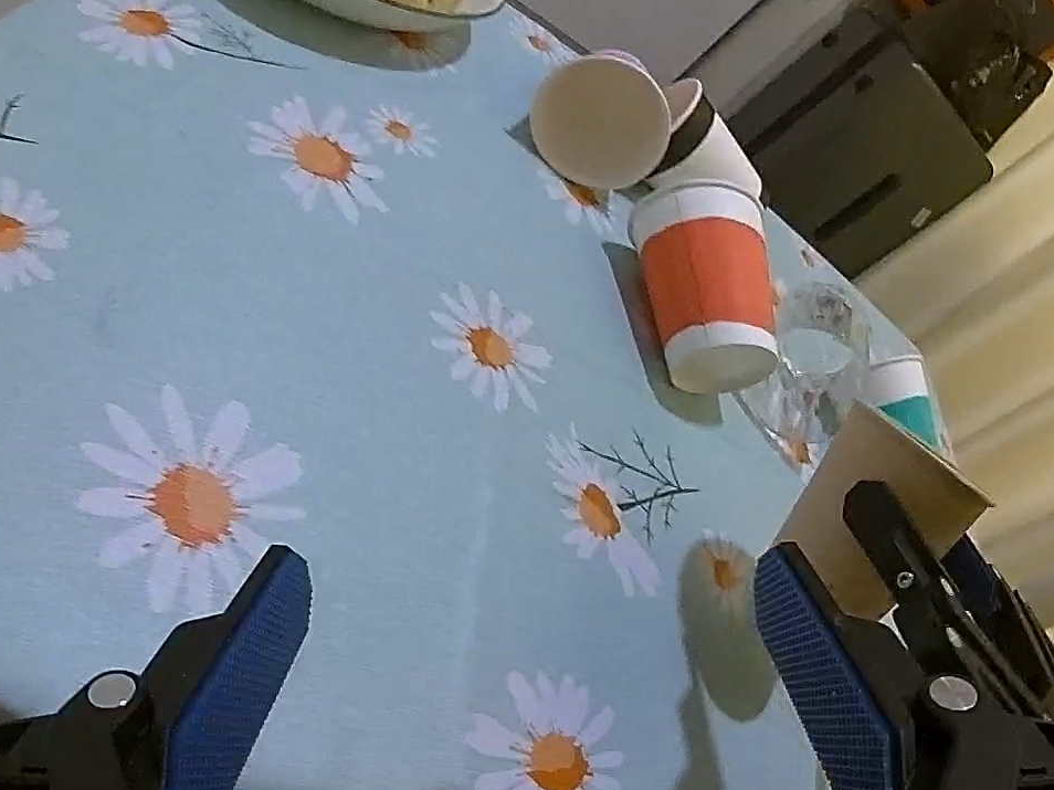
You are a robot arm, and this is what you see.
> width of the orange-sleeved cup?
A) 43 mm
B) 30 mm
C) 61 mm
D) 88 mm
C) 61 mm
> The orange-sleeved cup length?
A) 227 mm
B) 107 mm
B) 107 mm
